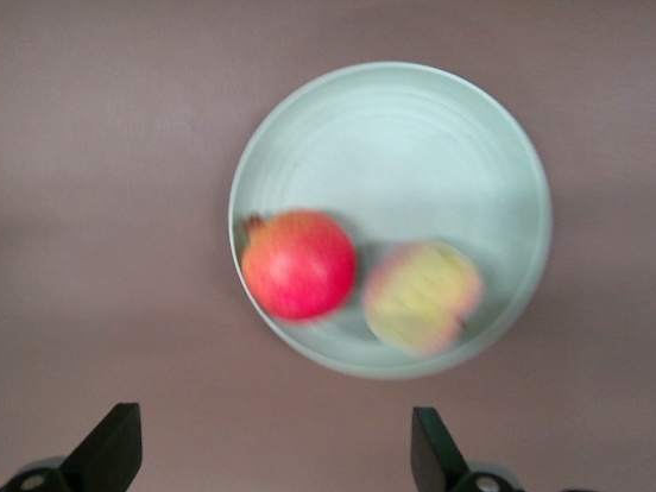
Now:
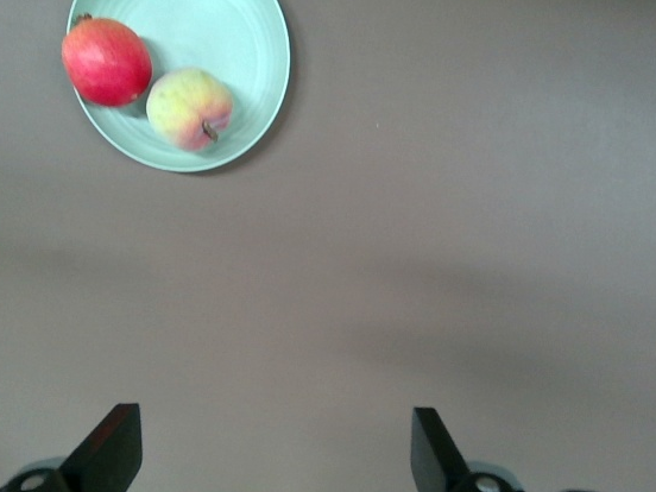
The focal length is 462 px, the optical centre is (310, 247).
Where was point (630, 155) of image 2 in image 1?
out of view
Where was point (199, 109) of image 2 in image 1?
[452, 307]
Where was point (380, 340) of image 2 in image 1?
out of view
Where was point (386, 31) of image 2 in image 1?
out of view
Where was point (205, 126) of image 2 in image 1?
[459, 324]
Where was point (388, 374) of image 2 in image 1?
out of view
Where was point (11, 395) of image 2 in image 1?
out of view
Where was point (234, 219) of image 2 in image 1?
[486, 409]
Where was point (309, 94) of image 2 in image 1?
[565, 226]
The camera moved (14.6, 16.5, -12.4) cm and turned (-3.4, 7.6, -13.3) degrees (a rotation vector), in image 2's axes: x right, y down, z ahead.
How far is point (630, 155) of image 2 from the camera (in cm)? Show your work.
Match in image 1: out of view, so can't triangulate
Depth by eye ~ 49.1 cm
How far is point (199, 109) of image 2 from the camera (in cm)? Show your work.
Match in image 1: (452, 307)
Lens distortion: small
Without the rotation = (452, 307) rotated by (3.4, -7.6, 13.3) degrees = (373, 301)
Parallax in y = 301 - 109 = 192 px
Pixels from centre = 301 - 247 = 54 px
Depth = (focal length * move down - pixels from centre * move ahead) / parallax = (462 * 16.5 - 54 * (-12.4)) / 192 = (7623 - (-669.6)) / 192 = 8292.6 / 192 = 43.2 cm
